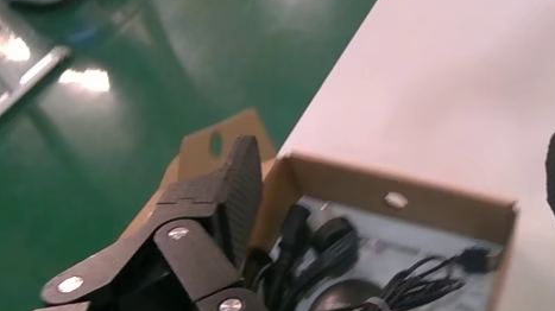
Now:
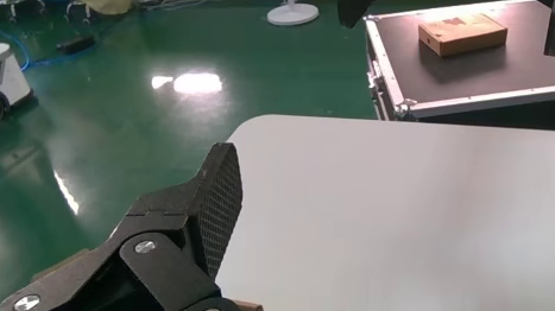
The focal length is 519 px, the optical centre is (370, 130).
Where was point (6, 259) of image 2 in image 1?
[126, 114]
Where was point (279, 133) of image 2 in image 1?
out of view
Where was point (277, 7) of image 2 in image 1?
out of view
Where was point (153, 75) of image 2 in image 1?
out of view
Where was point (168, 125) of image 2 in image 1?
out of view
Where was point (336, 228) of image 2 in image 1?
out of view
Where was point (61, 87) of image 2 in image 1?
out of view
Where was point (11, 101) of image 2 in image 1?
out of view
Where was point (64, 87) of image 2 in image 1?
out of view
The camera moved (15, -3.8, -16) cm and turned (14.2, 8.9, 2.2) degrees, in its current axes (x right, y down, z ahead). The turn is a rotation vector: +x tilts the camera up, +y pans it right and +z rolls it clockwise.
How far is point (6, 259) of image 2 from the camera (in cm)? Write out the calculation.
Match in image 1: (126, 114)
Lens distortion: small
Corrected for the turn = (126, 114) rotated by (-14.2, -8.9, -2.2) degrees = (12, 262)
Shift in x = 12 − 6 = 6 px, too small to triangulate
Depth ≈ 175.6 cm
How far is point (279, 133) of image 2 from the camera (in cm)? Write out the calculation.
Match in image 1: out of view, so can't triangulate
Depth ≈ 83.5 cm
